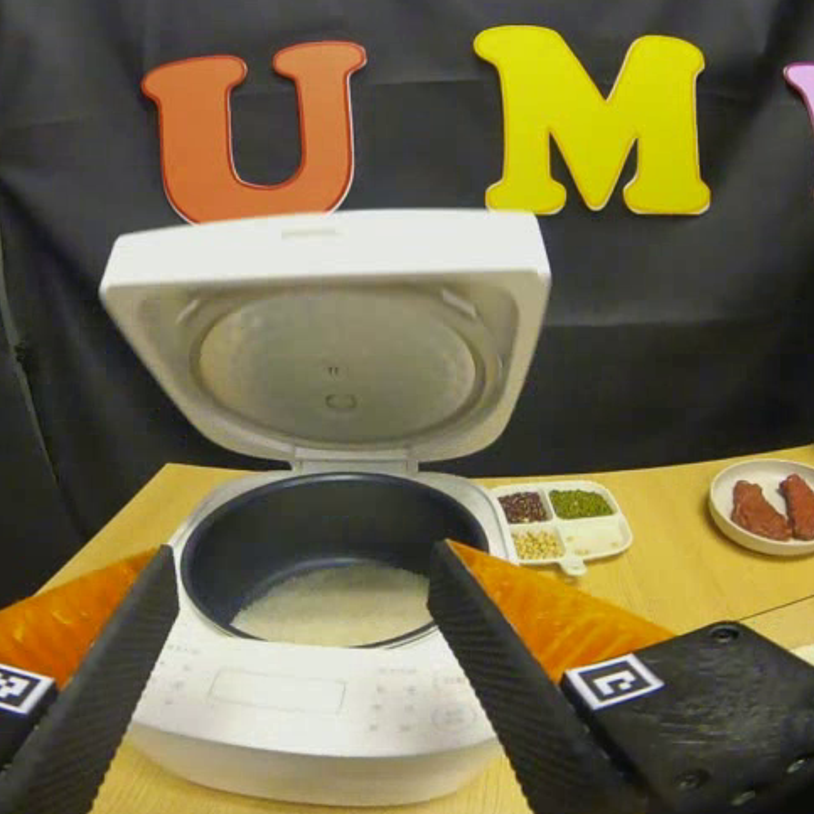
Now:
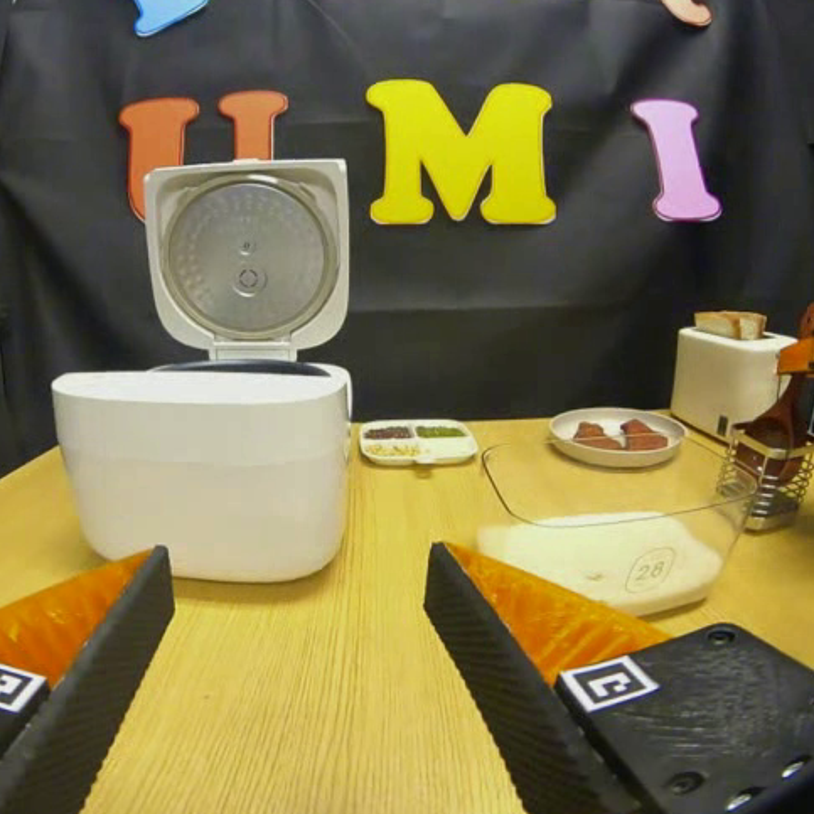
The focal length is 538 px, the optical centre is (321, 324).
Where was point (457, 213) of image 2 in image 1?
[595, 200]
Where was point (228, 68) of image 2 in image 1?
[280, 15]
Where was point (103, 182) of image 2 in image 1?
[130, 168]
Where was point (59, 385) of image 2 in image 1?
hidden
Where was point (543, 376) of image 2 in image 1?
[694, 403]
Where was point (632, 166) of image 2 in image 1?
[791, 144]
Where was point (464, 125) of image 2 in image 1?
[601, 86]
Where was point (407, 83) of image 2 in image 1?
[525, 30]
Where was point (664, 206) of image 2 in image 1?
out of view
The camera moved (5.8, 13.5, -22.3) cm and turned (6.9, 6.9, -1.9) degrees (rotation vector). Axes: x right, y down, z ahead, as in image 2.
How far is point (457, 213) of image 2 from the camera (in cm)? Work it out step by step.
In image 1: (595, 200)
Lens distortion: too large to triangulate
Depth ≈ 94.9 cm
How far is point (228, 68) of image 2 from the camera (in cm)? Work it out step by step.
In image 1: (280, 15)
Lens distortion: too large to triangulate
Depth ≈ 93.1 cm
